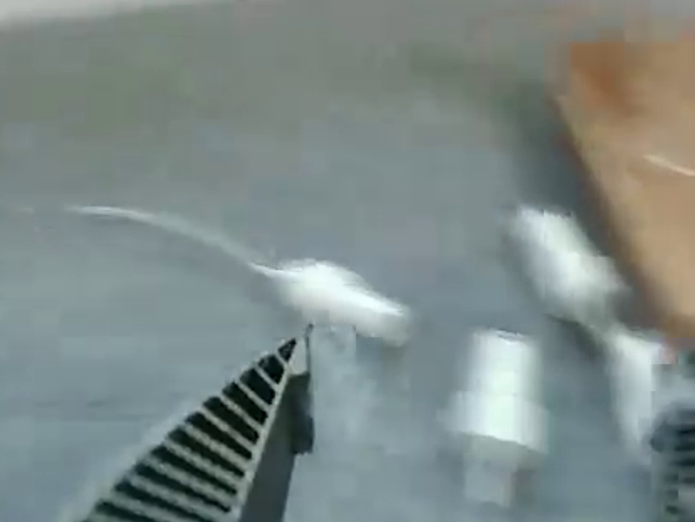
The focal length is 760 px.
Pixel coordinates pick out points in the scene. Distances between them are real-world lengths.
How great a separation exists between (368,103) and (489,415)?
0.592 ft

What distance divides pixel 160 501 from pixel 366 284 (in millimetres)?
221

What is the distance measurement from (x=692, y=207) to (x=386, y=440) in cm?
15.6

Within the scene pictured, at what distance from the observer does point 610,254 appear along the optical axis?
0.299 meters

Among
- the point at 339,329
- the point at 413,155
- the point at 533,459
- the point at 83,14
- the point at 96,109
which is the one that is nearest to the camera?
the point at 533,459

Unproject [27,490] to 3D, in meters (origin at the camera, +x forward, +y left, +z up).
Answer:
(0.282, 0.116, -0.083)

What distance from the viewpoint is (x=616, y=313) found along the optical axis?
284 mm

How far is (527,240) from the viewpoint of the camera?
0.310 meters

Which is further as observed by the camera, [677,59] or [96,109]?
[96,109]

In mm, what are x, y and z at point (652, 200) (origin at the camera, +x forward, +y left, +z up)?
(310, -125, 25)

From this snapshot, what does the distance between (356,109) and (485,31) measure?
8.6 centimetres

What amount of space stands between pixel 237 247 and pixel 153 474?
9.49 inches

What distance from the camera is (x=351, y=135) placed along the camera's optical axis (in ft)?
1.201

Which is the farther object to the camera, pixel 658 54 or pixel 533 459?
pixel 658 54

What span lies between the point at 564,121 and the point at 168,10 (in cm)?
25.2

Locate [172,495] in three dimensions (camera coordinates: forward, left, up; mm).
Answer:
(94, 21, -28)

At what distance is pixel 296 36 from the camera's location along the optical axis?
1.380 feet

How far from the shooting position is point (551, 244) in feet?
0.970

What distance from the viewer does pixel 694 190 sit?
1.018 ft

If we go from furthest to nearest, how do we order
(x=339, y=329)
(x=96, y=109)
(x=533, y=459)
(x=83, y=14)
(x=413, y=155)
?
(x=83, y=14) > (x=96, y=109) > (x=413, y=155) > (x=339, y=329) > (x=533, y=459)

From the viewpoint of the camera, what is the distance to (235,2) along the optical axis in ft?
1.481

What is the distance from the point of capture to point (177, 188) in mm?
363

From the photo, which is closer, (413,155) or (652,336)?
(652,336)
